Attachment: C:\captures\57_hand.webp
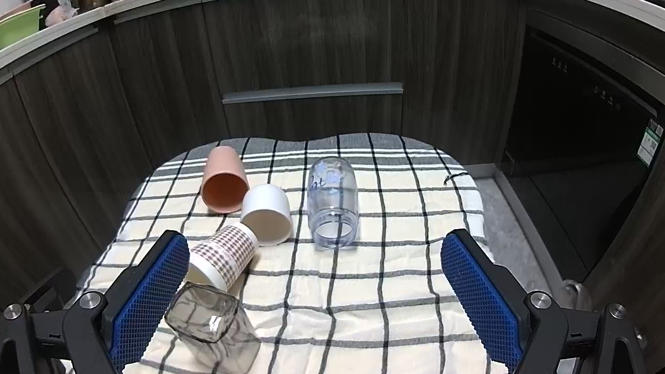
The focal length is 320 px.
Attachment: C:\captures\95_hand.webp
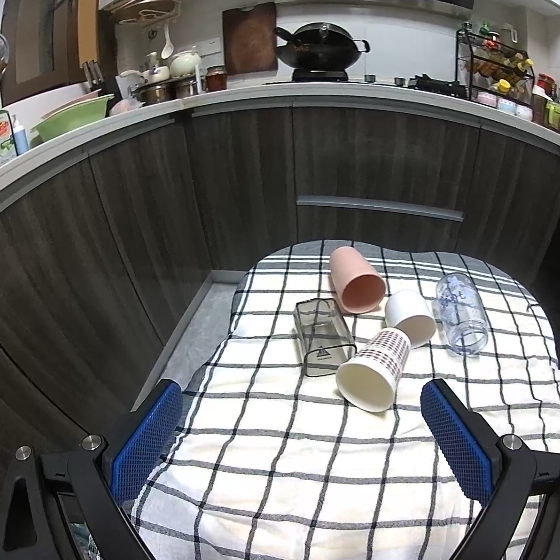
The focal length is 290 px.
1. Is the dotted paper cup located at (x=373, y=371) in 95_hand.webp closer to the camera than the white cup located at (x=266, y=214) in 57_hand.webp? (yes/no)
yes
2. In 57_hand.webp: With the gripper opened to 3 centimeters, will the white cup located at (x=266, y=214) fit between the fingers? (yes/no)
no
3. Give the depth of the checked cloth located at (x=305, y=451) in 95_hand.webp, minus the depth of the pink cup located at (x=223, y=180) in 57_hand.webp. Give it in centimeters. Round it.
-20
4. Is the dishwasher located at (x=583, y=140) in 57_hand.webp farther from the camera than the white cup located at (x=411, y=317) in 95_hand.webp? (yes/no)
yes
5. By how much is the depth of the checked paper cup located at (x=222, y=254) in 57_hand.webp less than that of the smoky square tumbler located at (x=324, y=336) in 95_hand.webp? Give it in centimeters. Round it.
6
